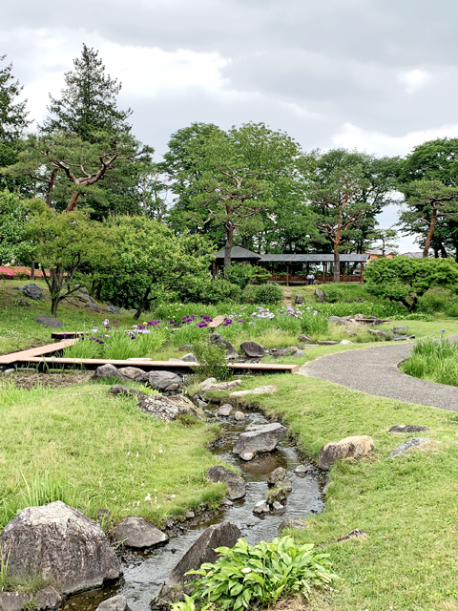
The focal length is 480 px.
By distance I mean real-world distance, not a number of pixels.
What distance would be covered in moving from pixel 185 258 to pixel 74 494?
14010 millimetres

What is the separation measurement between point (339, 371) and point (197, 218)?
20006mm

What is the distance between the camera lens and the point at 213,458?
5.84 m

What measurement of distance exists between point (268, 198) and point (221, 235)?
13.8 ft

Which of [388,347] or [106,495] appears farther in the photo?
[388,347]

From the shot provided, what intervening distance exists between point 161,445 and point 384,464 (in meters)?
2.62

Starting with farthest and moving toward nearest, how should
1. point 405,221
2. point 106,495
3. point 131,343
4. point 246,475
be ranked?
point 405,221 → point 131,343 → point 246,475 → point 106,495

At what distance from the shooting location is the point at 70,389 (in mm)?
7734

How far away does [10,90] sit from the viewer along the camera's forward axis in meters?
26.5

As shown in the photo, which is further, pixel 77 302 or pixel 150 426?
pixel 77 302

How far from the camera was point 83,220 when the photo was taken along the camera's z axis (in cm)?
1716

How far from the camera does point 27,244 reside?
48.1 feet

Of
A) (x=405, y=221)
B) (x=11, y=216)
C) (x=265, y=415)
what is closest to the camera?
(x=265, y=415)

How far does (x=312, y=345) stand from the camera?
554 inches

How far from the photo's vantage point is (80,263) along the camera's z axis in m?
17.1

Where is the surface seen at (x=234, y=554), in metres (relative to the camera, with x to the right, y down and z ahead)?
(0.03, 1.57, 3.06)

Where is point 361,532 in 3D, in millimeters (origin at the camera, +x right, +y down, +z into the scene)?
(1002, 1717, 3672)

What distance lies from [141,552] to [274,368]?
6.40 m

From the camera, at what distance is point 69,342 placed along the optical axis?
1185cm

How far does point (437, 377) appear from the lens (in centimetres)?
900

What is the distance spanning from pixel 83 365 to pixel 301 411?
5.25 metres

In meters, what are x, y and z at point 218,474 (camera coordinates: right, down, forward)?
(-0.11, 1.84, 5.25)

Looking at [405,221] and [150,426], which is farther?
[405,221]
